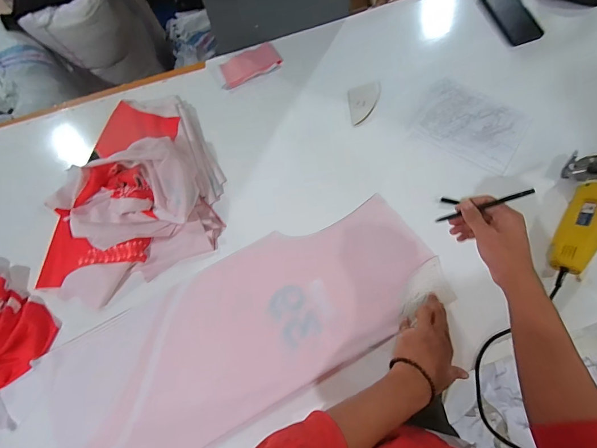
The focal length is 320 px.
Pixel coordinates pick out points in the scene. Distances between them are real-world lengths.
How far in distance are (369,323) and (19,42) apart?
1.31m

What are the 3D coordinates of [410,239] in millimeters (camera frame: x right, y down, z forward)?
(209, 29, 603)

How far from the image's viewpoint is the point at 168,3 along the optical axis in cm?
159.8

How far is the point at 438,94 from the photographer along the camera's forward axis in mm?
682

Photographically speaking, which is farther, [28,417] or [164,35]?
[164,35]

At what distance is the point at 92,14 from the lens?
102.8cm

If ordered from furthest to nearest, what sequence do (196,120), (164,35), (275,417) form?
(164,35) → (196,120) → (275,417)

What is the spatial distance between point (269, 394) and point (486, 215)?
0.46 m

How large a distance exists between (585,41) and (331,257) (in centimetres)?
77.1

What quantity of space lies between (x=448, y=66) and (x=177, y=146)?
0.60m

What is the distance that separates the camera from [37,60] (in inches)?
40.01

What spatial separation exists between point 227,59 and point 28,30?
76.2cm

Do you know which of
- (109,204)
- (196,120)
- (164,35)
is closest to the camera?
(109,204)

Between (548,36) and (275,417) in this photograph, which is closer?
(275,417)

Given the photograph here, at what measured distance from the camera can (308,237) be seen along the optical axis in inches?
24.06

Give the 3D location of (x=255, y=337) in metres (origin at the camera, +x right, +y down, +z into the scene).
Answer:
(-0.078, 0.204, 0.582)

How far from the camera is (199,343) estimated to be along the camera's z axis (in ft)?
1.90

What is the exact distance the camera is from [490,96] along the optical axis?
0.68 m

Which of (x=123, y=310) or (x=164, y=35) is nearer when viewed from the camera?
(x=123, y=310)

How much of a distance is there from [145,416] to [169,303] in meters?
0.19

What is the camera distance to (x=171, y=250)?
606mm

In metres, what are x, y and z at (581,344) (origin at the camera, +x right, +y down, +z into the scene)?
(0.997, 0.426, 1.130)

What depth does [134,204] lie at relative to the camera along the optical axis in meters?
0.60
